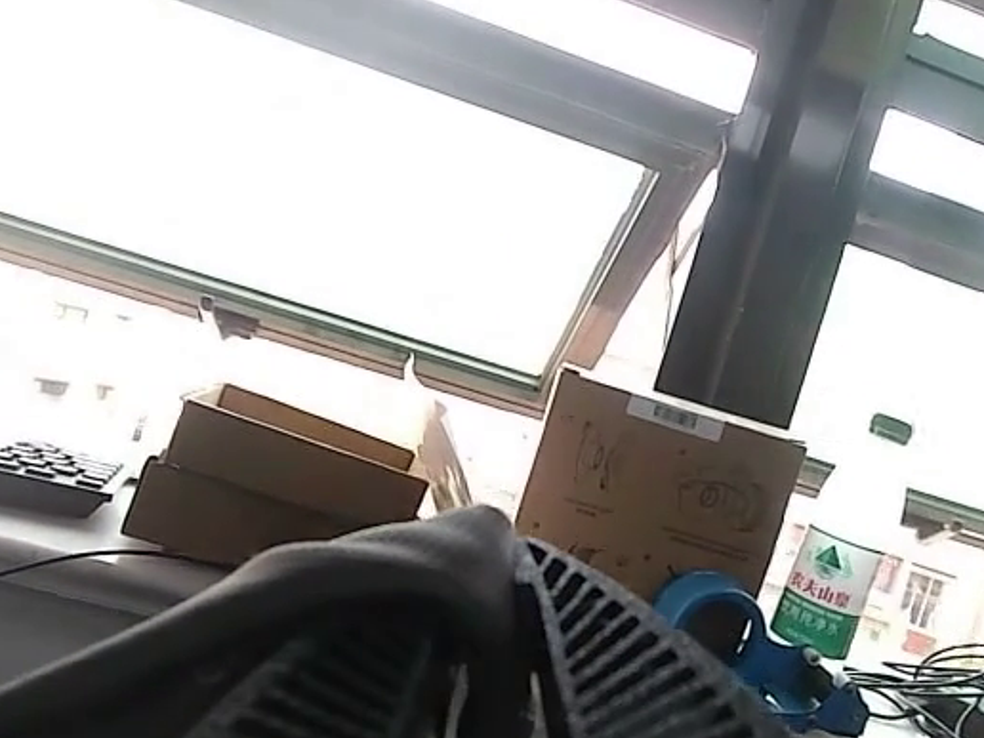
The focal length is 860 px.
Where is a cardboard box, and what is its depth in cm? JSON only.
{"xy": [670, 481], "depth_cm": 56.9}
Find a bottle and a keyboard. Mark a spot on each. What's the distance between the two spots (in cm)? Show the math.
Bottle: at (826, 597), depth ~ 55.1 cm
Keyboard: at (31, 473), depth ~ 57.8 cm
Difference in the image plane ~ 52.5 cm
Depth difference = 57.8 - 55.1 = 2.7 cm
Total distance = sqrt(difference in the image plane**2 + depth difference**2) = sqrt(52.5**2 + 2.7**2) = 52.6 cm
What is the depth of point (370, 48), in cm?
66.1
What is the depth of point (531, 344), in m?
1.000
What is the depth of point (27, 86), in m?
0.841
